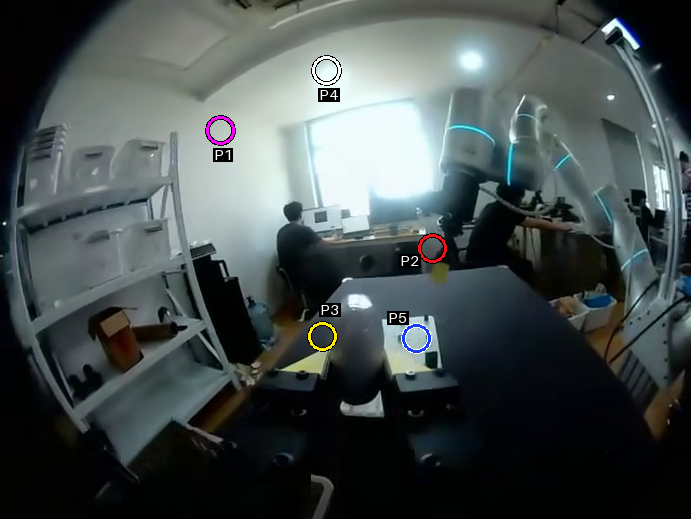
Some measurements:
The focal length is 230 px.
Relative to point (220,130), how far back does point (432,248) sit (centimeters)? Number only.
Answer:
82.3
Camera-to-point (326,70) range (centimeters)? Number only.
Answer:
171.7
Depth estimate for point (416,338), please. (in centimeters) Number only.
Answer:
44.9
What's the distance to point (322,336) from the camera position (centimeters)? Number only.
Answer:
53.2
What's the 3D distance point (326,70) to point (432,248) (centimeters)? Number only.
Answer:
238.2
